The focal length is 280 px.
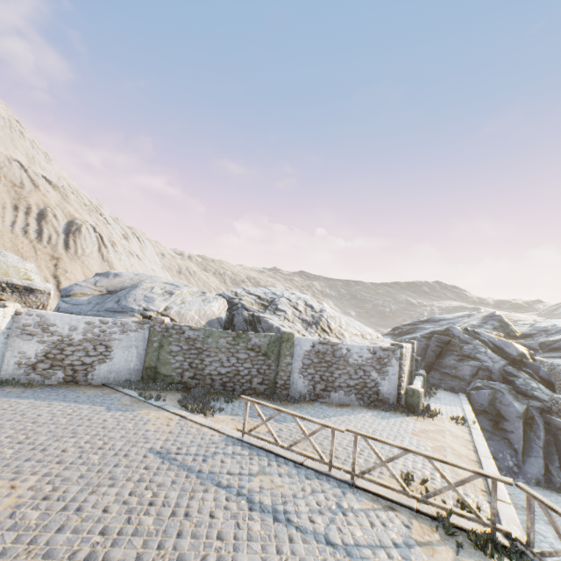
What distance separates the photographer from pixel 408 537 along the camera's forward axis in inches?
217

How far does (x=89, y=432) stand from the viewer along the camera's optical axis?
26.9ft

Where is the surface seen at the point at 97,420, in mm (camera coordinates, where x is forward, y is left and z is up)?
(9055, 5900, -4513)

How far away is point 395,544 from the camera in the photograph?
5.30 metres

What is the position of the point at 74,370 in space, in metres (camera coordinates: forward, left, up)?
(12.30, 9.06, -3.94)

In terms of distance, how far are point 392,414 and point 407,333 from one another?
20.5 metres

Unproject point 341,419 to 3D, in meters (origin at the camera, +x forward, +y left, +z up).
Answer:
(11.68, -2.54, -5.79)

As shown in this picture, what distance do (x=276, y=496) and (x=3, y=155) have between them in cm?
5883

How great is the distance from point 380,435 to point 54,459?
10011 millimetres

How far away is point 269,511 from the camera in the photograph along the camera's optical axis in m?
5.80

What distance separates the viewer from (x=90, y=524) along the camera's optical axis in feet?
16.3

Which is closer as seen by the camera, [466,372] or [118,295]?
[118,295]

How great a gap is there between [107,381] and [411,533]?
12.7 meters

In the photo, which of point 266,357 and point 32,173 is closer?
point 266,357

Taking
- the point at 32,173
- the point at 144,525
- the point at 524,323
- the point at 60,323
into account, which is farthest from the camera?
the point at 32,173

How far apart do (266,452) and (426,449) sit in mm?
5703

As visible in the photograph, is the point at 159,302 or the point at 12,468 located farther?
the point at 159,302

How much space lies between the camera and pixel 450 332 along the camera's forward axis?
22.5m

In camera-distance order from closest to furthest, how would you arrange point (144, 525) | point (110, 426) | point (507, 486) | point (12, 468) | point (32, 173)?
point (144, 525) < point (12, 468) < point (110, 426) < point (507, 486) < point (32, 173)

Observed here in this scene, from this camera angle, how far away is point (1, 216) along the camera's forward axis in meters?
32.2

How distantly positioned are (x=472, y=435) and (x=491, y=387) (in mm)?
8676

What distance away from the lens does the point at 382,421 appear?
12047 mm

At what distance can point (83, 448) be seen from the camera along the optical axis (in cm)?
734
